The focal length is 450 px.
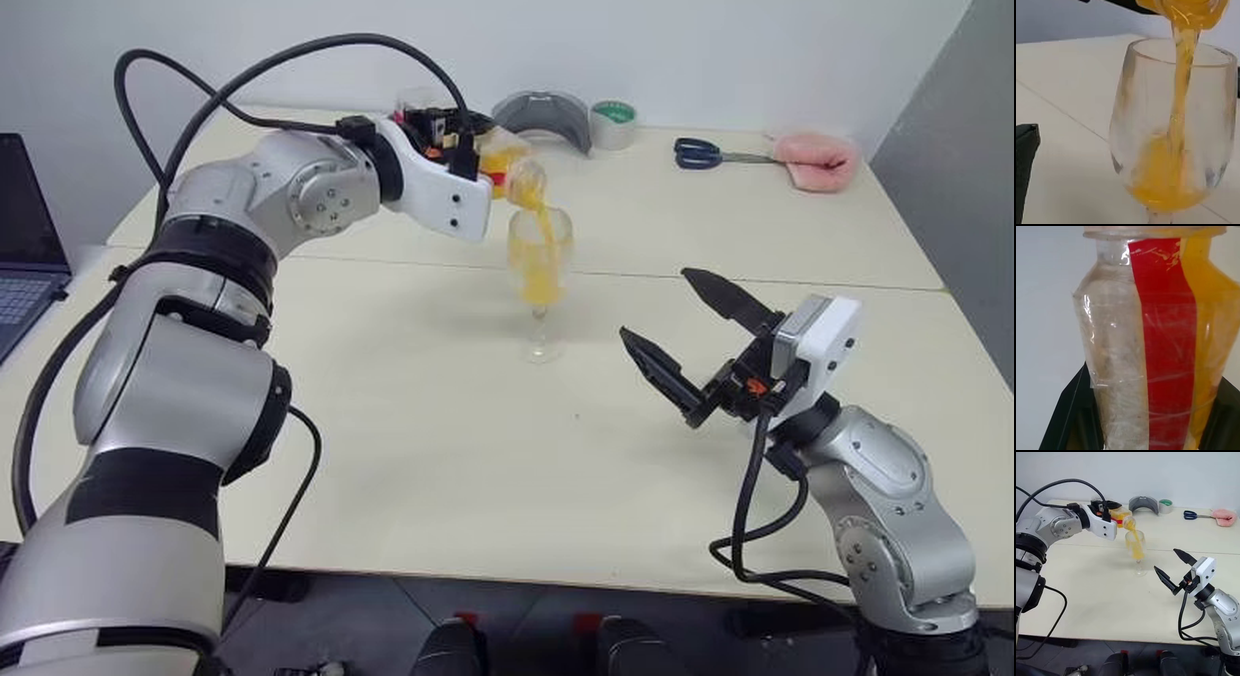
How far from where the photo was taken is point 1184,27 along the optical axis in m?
0.24

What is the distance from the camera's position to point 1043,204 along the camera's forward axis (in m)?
0.38

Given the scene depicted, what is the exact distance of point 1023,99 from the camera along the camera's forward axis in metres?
0.58

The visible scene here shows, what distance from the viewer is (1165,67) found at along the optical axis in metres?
0.20

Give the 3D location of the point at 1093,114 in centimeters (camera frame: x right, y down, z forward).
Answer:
(-4.2, 0.3, 55.7)

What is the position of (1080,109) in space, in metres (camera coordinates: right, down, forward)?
(-0.059, -0.003, 0.568)

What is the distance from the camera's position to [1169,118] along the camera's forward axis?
0.21 metres

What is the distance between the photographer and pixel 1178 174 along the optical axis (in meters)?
0.22

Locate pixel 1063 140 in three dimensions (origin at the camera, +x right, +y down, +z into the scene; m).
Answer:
(-0.068, 0.031, 0.486)

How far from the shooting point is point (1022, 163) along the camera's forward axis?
93 mm

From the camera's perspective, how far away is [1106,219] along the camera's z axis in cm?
36.6

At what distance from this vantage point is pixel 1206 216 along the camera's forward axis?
1.276ft
